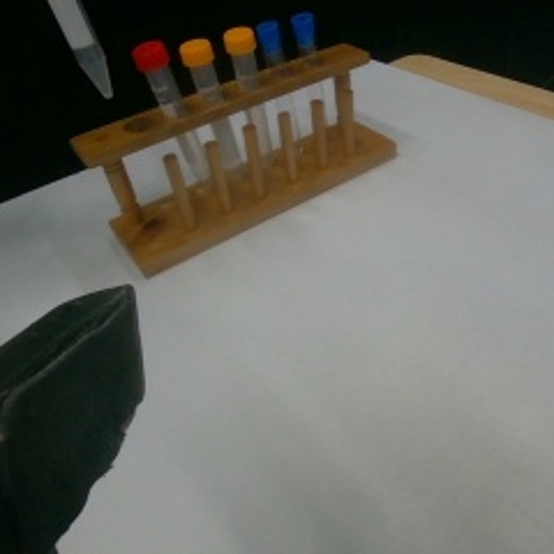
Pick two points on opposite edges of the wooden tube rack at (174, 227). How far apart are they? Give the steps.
Actual size ≈ 20.7 cm
Edges: (118, 204), (351, 92)
Apparent size = √((351 - 118)² + (204 - 92)²) = 259 px
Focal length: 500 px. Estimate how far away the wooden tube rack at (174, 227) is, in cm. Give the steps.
Distance = focal length × actual size / apparent size = 500 × 20.7 / 259 = 40.0 cm
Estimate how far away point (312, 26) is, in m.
0.381
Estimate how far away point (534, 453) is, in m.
0.239
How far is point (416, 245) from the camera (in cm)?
35.9
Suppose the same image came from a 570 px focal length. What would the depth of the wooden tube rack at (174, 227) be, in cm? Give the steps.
Distance = focal length × actual size / apparent size = 570 × 20.7 / 259 = 45.6 cm
